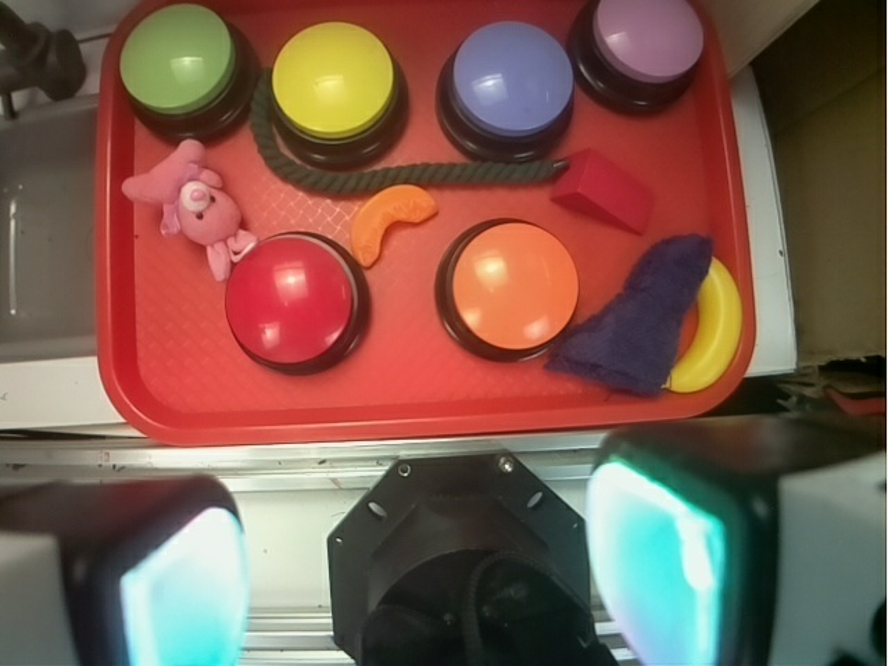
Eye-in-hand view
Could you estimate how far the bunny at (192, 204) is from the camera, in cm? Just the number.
25

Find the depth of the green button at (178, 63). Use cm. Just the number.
25

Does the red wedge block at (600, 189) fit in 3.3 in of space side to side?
yes

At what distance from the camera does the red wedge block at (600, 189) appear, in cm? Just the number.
27

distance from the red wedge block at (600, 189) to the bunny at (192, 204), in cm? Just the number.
24

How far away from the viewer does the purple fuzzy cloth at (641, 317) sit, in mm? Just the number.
261

